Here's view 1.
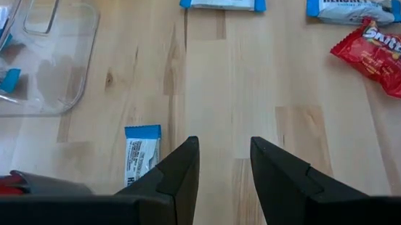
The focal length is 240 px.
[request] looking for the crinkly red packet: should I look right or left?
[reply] Right
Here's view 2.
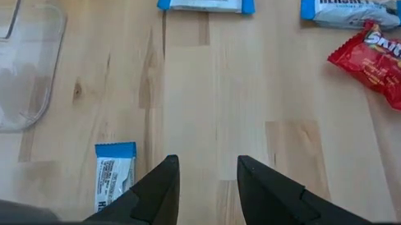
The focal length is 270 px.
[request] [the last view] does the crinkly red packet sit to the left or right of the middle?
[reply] Right
